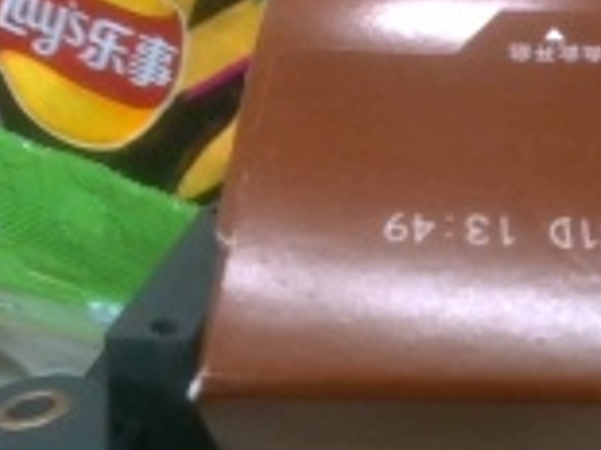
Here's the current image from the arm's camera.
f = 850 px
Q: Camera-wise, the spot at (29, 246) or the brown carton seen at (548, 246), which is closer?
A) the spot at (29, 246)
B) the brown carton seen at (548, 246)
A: B) the brown carton seen at (548, 246)
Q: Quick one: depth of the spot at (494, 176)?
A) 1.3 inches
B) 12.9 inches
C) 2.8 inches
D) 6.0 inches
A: C) 2.8 inches
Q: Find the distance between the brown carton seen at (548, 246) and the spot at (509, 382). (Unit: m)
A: 0.012 metres
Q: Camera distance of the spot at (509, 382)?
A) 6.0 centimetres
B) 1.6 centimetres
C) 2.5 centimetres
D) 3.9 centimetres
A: A) 6.0 centimetres
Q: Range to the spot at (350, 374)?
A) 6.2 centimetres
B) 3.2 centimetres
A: A) 6.2 centimetres
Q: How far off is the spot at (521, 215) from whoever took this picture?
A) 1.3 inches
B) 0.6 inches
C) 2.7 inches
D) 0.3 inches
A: C) 2.7 inches
